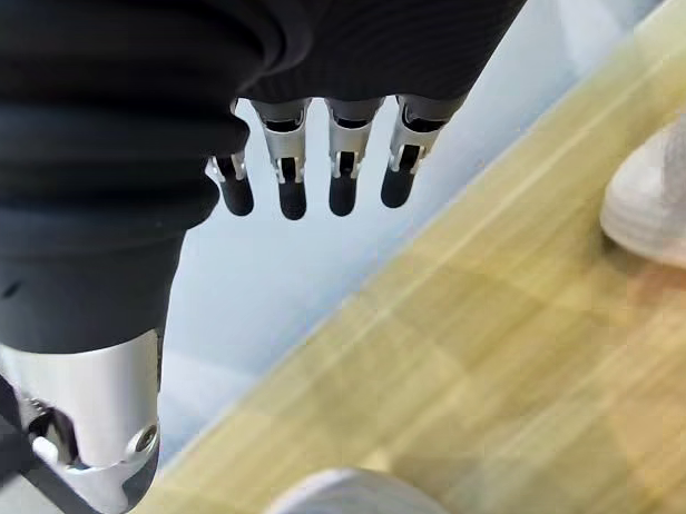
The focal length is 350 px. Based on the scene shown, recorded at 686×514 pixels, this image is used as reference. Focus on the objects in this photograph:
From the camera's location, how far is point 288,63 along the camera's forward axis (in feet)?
0.205

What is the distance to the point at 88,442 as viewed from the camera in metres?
0.072

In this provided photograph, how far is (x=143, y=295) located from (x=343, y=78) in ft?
0.187

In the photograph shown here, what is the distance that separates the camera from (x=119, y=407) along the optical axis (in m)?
0.070

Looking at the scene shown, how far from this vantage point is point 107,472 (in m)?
0.081

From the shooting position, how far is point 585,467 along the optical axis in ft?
0.495

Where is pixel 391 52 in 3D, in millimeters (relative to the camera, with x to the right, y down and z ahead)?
(9, -38, 69)

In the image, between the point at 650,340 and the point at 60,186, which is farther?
the point at 650,340

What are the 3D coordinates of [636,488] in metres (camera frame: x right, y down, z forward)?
(0.120, 0.096, 0.145)

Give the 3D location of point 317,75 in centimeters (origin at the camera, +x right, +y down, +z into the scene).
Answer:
(-0.5, -3.6, 7.1)

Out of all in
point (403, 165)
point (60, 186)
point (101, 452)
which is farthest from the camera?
point (403, 165)

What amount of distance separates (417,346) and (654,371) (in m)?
0.098

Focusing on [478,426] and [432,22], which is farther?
[478,426]

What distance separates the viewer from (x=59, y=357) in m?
0.058

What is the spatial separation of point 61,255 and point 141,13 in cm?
3.4

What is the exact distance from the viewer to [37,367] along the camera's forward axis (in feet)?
0.192

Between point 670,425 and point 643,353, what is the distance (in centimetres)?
3.0

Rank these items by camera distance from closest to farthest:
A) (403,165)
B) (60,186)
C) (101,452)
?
(60,186) < (101,452) < (403,165)

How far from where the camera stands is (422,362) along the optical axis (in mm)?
177

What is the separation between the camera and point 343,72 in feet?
0.234

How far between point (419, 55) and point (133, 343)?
7.8 cm

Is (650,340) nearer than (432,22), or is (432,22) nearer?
(432,22)

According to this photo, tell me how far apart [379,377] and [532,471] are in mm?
76
